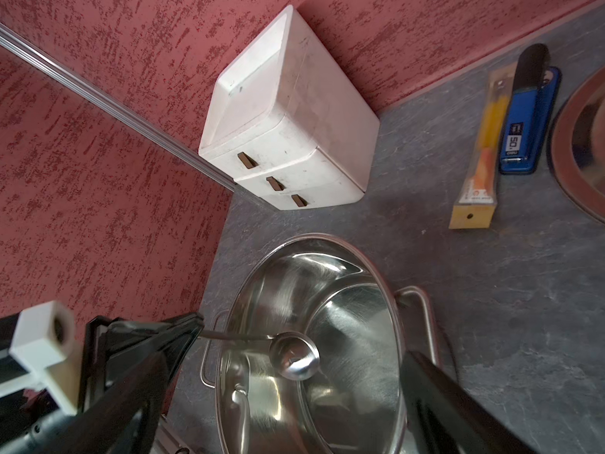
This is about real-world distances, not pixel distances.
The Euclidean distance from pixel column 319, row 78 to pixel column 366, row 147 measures 0.162 meters.
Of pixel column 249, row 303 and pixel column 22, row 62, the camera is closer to pixel column 249, row 303.
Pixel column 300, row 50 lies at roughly 0.404 meters from the camera.
